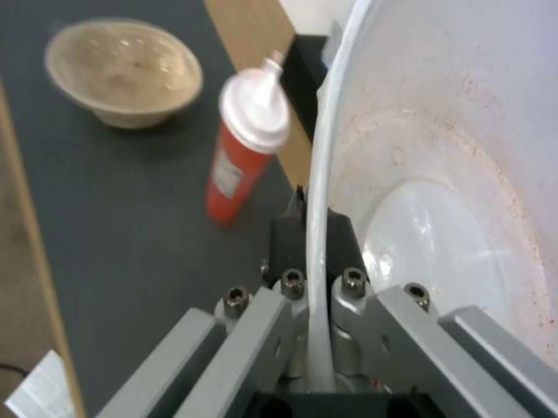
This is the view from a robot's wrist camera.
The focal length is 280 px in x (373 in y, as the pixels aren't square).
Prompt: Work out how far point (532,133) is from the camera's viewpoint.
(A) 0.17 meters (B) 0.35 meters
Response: A

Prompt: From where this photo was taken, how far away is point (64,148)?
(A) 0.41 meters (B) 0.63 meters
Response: A

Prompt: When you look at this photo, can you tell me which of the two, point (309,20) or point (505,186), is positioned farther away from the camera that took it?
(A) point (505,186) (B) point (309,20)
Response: B

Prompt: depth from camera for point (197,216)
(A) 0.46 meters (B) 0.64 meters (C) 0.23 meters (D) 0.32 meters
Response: A

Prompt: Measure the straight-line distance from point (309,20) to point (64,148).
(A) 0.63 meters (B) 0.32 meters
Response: A

